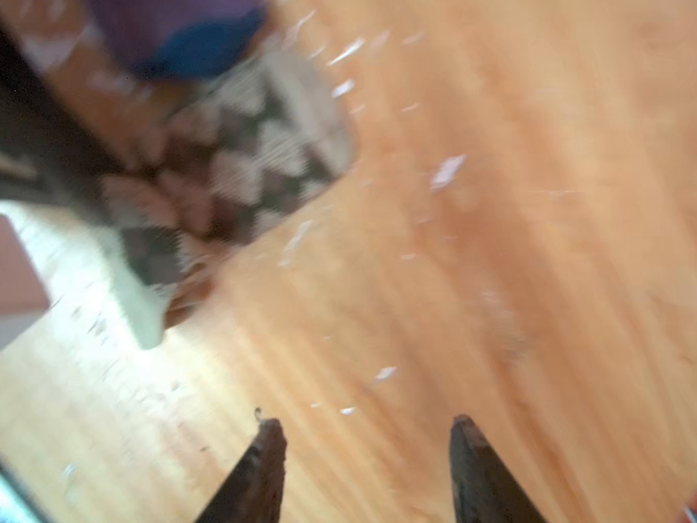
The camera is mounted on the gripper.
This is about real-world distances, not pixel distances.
From the spot at pixel column 205, row 304 to the spot at pixel column 282, row 385 it is 6.5 centimetres.
The spot at pixel column 528, row 125 appears at a camera distance of 26.1 centimetres.
Comparing the spot at pixel column 495, row 411 with the spot at pixel column 205, row 304, the nearer to the camera is the spot at pixel column 205, row 304.
Taking depth into account, the spot at pixel column 505, row 393 and the spot at pixel column 100, row 64 are 32.7 centimetres apart.
From the viewpoint of this photo, the spot at pixel column 100, row 64 is 19.1 centimetres away.
